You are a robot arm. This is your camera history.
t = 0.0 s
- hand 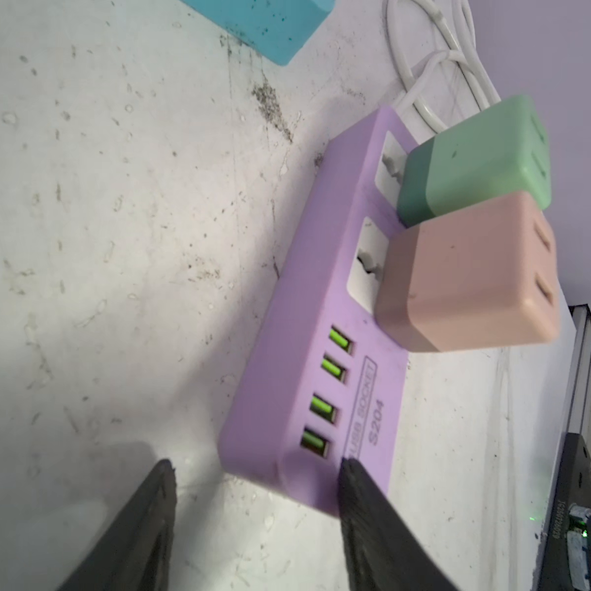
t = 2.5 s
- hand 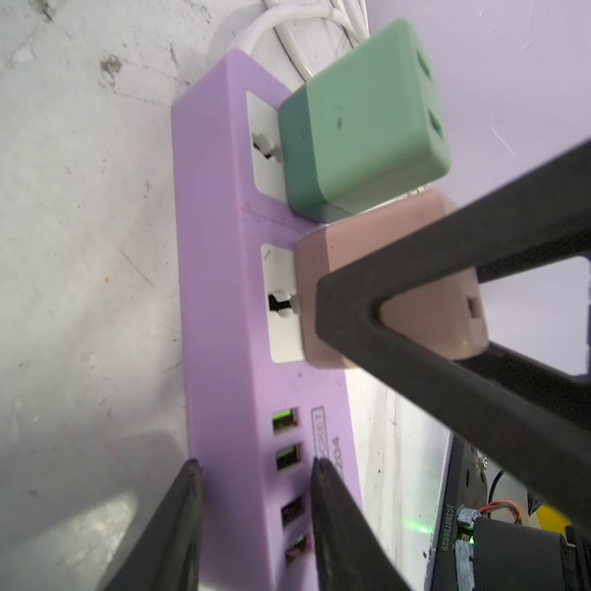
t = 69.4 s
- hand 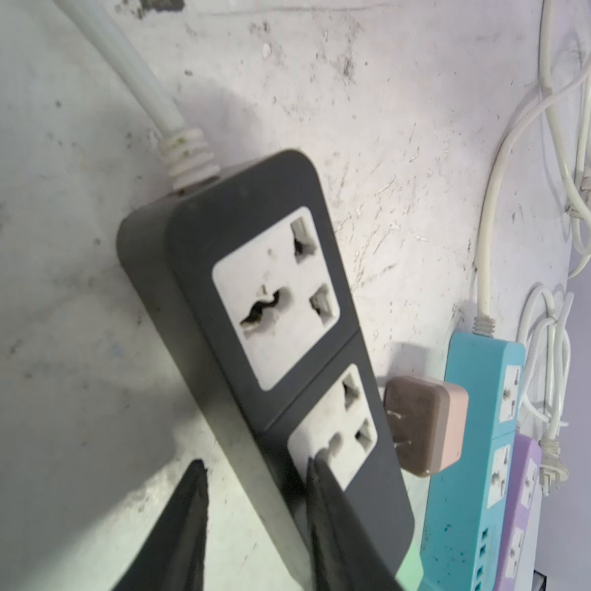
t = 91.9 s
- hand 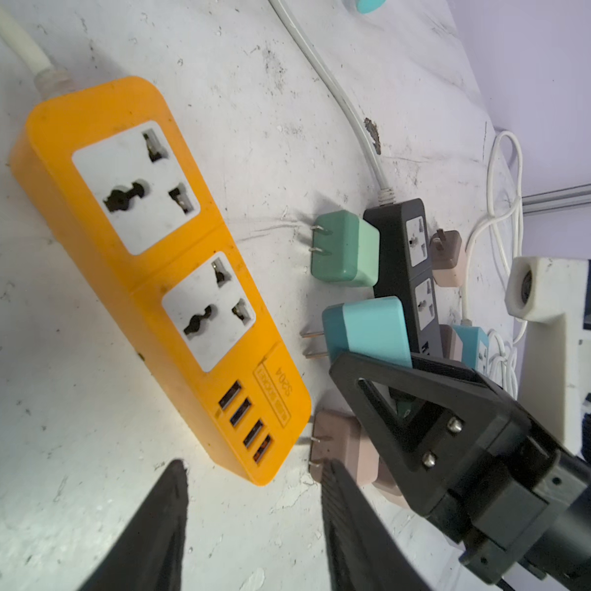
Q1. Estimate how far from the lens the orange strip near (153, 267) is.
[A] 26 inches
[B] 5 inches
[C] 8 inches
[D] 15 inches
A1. [B] 5 inches

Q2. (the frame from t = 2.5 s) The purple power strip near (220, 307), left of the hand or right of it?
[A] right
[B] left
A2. [B] left

